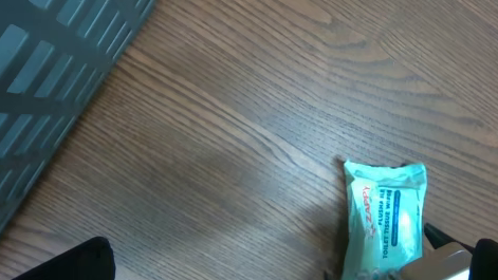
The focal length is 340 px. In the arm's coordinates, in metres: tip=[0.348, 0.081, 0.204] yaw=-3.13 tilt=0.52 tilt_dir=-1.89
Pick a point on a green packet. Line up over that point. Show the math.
Green packet: pixel (386, 188)
Where the gripper would land: (241, 182)
Gap right in the image ≈ 0.126 m
Gap up in the image ≈ -0.003 m
Image right, in the arm's axes = (cos(yaw), sin(yaw)) = (cos(-3.13), sin(-3.13)) = (-1.000, -0.012)
Image up, in the arm's axes = (-sin(yaw), cos(yaw)) = (0.012, -1.000)
Move = gap right × image right + gap up × image up = 0.126 × (-1.000, -0.012) + (-0.003) × (0.012, -1.000) = (-0.126, 0.001) m
New position = tip + move = (0.348, 0.081) + (-0.126, 0.001) = (0.222, 0.082) m
Distance to move = √((-0.126)² + 0.001²) = 0.126 m
Lined up before moving (within 0.02 m)? 0.126 ≥ 0.02, so no
